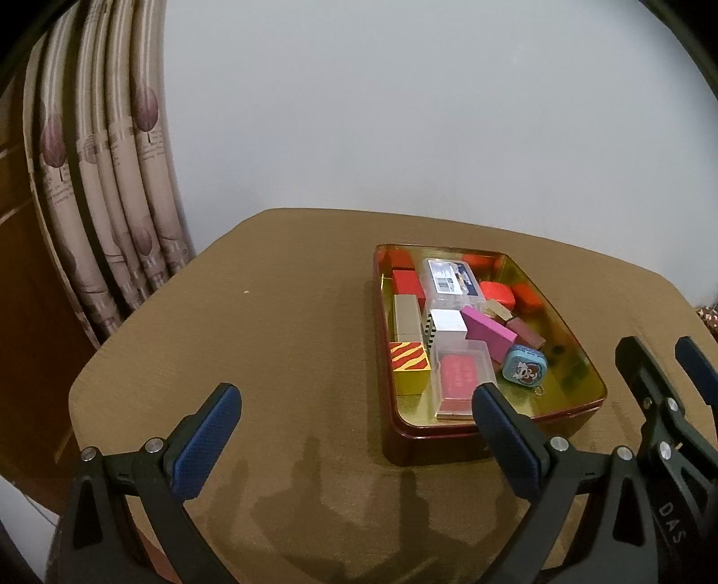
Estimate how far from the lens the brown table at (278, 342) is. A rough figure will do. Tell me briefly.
The range from the camera to the brown table at (278, 342) is 25 centimeters.
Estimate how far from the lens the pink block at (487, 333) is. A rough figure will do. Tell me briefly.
The range from the camera to the pink block at (487, 333) is 22 centimeters.
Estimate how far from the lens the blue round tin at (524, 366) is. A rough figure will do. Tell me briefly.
The range from the camera to the blue round tin at (524, 366) is 19 centimeters.
